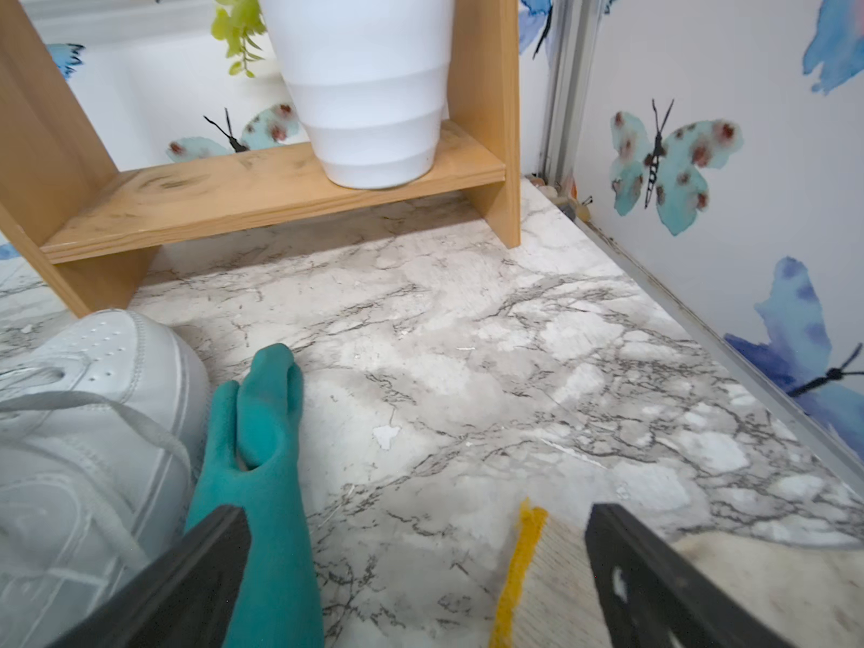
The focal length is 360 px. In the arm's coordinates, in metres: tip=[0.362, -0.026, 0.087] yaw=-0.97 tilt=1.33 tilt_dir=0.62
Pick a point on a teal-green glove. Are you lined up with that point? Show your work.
Teal-green glove: at (256, 412)
Where the gripper would land if lowered straight down: (426, 617)
Error right in the image ~ -0.080 m
Error up in the image ~ 0.068 m
Image right, in the arm's axes = (cos(yaw), sin(yaw)) = (cos(-0.97), sin(-0.97)) = (0.565, -0.825)
Image up, in the arm's axes = (-sin(yaw), cos(yaw)) = (0.825, 0.565)
Move = error right * image right + error up * image up = -0.080 * (0.565, -0.825) + 0.068 * (0.825, 0.565) = (0.011, 0.104) m
New position = tip + move = (0.362, -0.026) + (0.011, 0.104) = (0.373, 0.078) m
Length of the move = sqrt(0.011**2 + 0.104**2) = 0.105 m
Lined up (within 0.02 m)? 0.105 >= 0.02, so no
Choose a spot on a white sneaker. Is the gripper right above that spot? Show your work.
White sneaker: at (40, 476)
Where the gripper would land if lowered straight down: (426, 617)
Error right in the image ~ -0.125 m
Error up in the image ~ 0.020 m
Image right, in the arm's axes = (cos(yaw), sin(yaw)) = (cos(-0.97), sin(-0.97)) = (0.565, -0.825)
Image up, in the arm's axes = (-sin(yaw), cos(yaw)) = (0.825, 0.565)
Move = error right * image right + error up * image up = -0.125 * (0.565, -0.825) + 0.020 * (0.825, 0.565) = (-0.054, 0.114) m
New position = tip + move = (0.362, -0.026) + (-0.054, 0.114) = (0.308, 0.088) m
Length of the move = sqrt((-0.054)**2 + 0.114**2) = 0.126 m
Lined up (within 0.02 m)? 0.126 >= 0.02, so no
